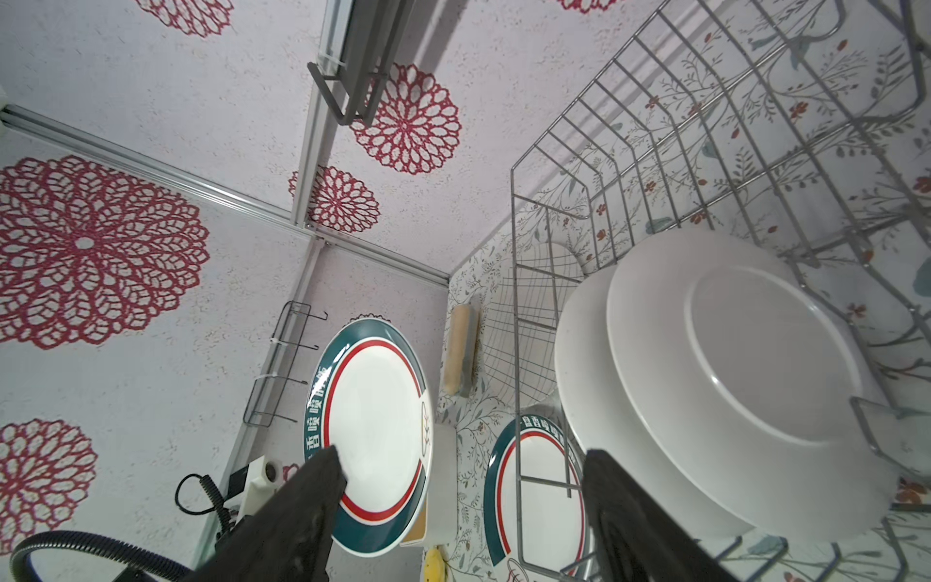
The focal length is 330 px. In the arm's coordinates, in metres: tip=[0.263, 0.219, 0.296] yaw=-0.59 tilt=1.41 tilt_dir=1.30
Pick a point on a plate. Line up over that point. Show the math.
Plate: pixel (370, 409)
Spot straight below the gripper: (788, 517)
Offset right in the picture ~ -0.251 m
Offset up in the picture ~ 0.118 m
Picture right, in the arm's axes = (cos(yaw), sin(yaw)) = (cos(-0.59), sin(-0.59)) = (0.831, -0.556)
Picture up, in the arm's axes = (-sin(yaw), cos(yaw)) = (0.556, 0.831)
Move = offset right * picture right + offset up * picture up = -0.251 * (0.831, -0.556) + 0.118 * (0.556, 0.831) = (-0.143, 0.238) m
New position = tip + move = (0.263, 0.219) + (-0.143, 0.238) = (0.120, 0.457) m
Length of the move = sqrt((-0.143)**2 + 0.238**2) = 0.278 m
Lined up to begin with (within 0.02 m)? 0.278 >= 0.02, so no
